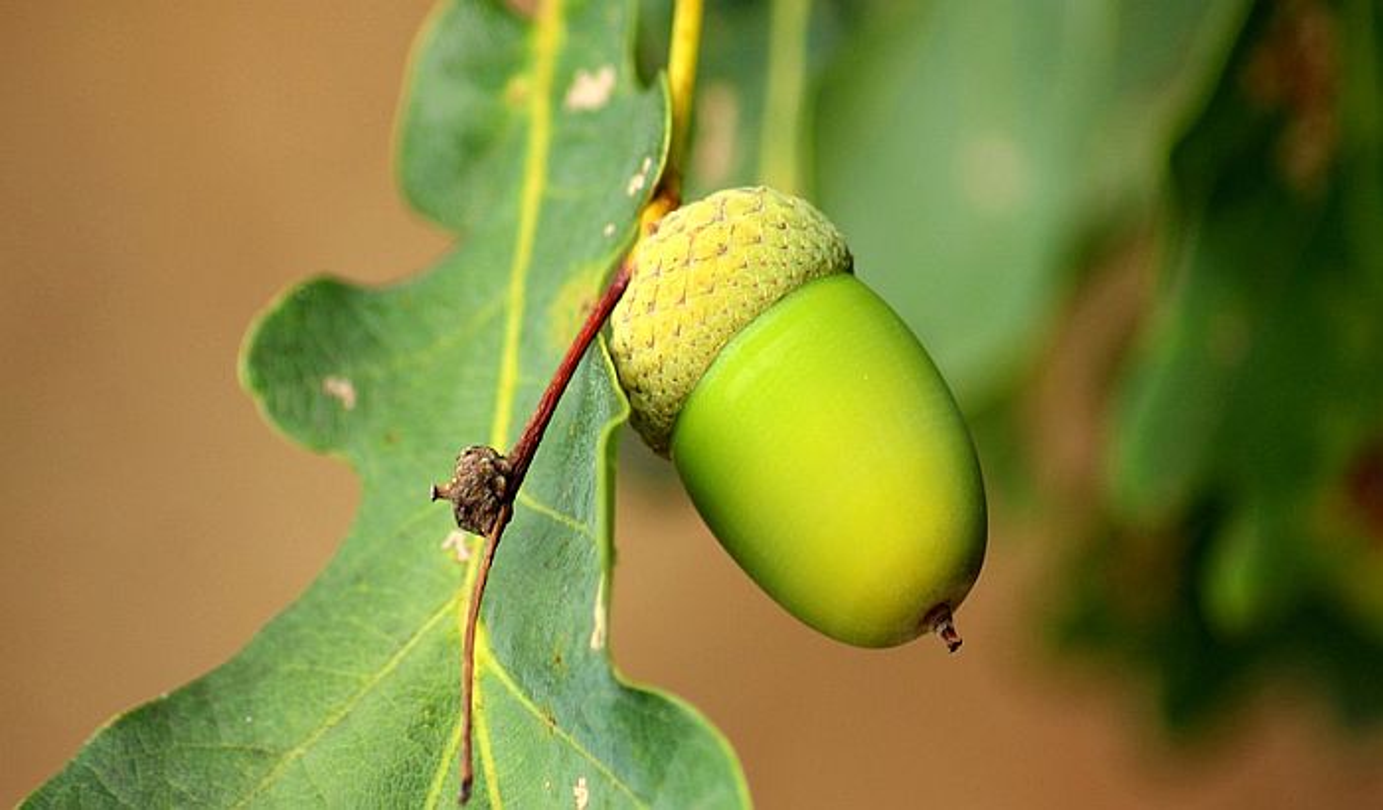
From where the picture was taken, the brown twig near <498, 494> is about 135 mm away.
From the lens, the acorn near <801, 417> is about 136 mm away.
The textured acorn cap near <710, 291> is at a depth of 142 mm.
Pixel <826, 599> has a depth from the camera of 134 mm.
